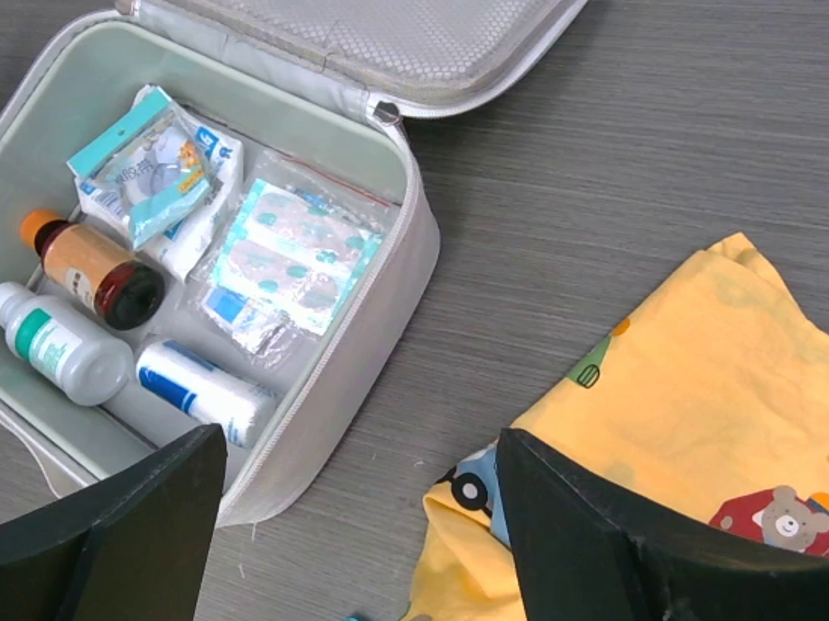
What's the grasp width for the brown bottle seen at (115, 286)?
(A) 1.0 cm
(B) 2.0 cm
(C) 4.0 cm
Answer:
(C) 4.0 cm
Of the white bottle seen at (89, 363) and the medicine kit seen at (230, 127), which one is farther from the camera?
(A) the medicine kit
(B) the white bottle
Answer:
(A) the medicine kit
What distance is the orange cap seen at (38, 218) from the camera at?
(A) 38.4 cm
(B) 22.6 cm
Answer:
(A) 38.4 cm
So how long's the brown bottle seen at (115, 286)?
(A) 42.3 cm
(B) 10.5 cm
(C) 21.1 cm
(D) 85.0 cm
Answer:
(B) 10.5 cm
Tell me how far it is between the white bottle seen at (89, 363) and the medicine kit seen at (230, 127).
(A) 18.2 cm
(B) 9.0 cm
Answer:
(A) 18.2 cm
